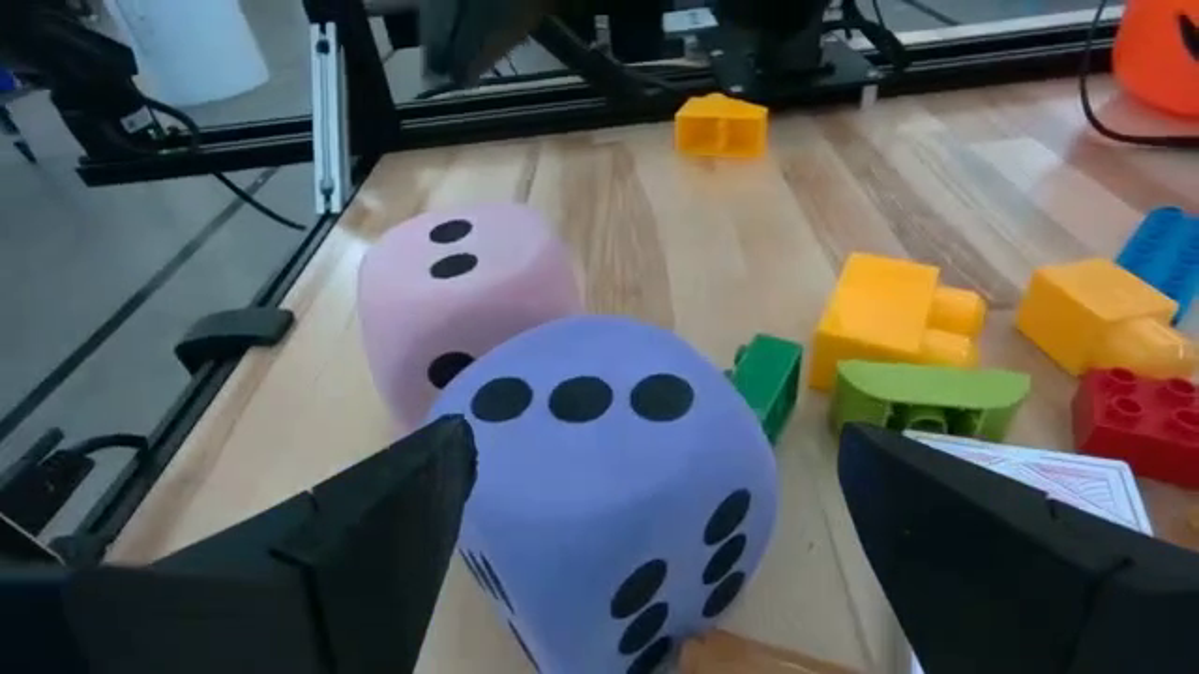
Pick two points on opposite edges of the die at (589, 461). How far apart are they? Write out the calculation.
Physical size ≈ 10.0 cm
Endpoints: (507, 342), (705, 628)
Size in the image = √((705 − 507)² + (628 − 342)²) = 348 px
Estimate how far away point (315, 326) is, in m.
0.342
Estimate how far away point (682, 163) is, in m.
0.451
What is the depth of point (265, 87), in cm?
352.1
